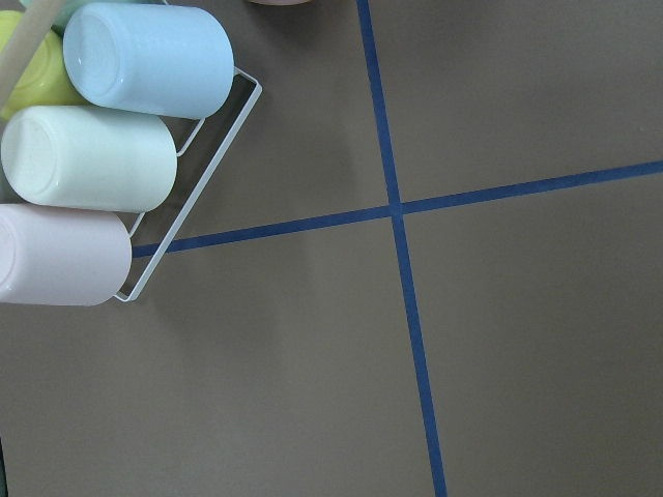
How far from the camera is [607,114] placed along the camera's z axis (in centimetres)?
39.7

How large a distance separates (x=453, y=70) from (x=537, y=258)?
0.569ft

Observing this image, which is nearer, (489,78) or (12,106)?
(12,106)

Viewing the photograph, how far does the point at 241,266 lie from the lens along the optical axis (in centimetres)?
42.7

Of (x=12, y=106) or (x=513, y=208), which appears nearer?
(x=12, y=106)

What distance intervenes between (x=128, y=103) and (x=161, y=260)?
175mm

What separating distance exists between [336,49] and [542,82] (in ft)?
0.58

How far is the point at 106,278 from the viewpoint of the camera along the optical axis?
0.33 meters

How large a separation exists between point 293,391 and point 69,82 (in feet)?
0.95

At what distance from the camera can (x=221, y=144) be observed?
42.7 cm

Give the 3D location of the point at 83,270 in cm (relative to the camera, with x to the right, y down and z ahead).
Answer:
(-16.4, 1.3, 31.7)

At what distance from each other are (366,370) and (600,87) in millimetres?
307

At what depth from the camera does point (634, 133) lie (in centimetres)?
39.5

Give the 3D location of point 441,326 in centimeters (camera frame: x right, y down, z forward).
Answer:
(9.3, 6.4, 40.9)

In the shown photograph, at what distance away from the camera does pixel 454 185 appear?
0.41 meters

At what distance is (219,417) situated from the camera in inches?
16.86

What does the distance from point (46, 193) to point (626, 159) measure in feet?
1.40

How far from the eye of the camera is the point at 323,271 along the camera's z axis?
42.0 cm

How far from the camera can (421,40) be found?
0.41 metres

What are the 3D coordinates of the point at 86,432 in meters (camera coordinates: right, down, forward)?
(-0.225, 0.166, 0.441)

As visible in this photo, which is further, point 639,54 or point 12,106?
point 639,54
